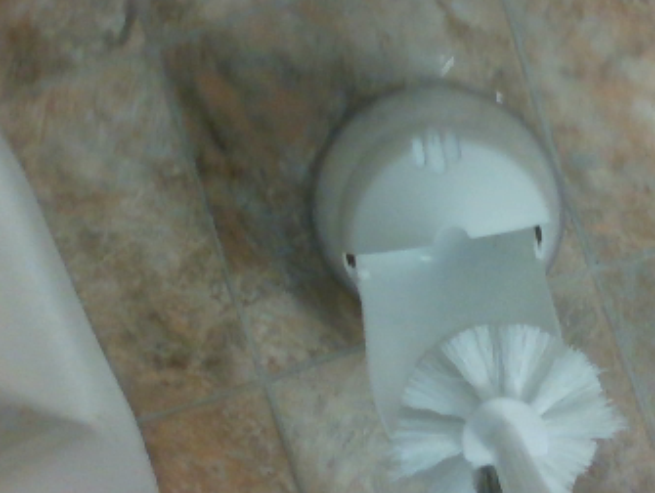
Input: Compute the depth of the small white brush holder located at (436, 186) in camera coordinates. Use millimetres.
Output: About 487 millimetres
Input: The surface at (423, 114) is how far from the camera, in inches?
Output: About 23.1 inches
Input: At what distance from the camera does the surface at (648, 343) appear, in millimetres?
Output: About 654 millimetres
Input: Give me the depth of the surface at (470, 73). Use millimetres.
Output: About 643 millimetres
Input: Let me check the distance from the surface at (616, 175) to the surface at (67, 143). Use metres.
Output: About 0.304 metres
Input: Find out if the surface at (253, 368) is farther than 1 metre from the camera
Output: Nope
